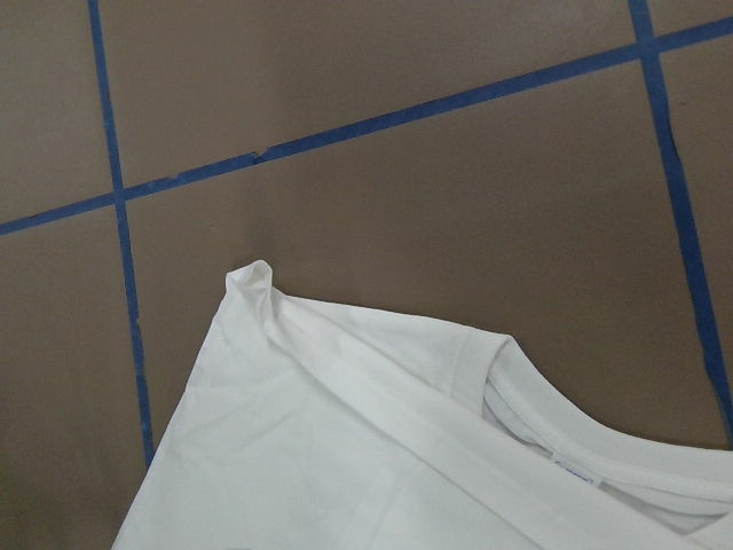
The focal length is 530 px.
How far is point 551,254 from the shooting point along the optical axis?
1.069 feet

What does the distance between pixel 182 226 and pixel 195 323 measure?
0.075 m

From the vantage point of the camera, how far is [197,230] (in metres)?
0.401

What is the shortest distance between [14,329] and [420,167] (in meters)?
0.372

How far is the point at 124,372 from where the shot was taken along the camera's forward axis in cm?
41.7

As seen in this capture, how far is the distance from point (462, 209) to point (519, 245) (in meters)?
0.043

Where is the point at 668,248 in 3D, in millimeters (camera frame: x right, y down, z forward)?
(174, -15, 307)

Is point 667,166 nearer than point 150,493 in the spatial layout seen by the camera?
Yes

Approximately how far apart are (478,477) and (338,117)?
0.256 metres

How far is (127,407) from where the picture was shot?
16.32 inches

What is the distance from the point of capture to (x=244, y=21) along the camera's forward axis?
395mm

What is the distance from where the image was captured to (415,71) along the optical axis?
0.355 meters

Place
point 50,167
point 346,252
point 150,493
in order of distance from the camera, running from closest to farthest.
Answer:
point 346,252 < point 150,493 < point 50,167

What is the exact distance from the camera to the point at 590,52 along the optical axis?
323mm

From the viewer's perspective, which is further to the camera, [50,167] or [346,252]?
[50,167]

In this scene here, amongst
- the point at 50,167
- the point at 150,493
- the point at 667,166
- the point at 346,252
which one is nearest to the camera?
the point at 667,166

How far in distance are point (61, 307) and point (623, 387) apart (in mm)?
425

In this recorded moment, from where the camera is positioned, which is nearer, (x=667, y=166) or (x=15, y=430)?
(x=667, y=166)

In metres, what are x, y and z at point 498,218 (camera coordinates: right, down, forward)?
(0.083, -0.035, 0.336)

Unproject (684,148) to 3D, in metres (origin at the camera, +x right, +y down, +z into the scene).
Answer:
(0.183, -0.072, 0.306)

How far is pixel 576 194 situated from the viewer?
0.323 meters

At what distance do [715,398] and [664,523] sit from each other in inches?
3.04

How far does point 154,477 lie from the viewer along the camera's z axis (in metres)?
0.402
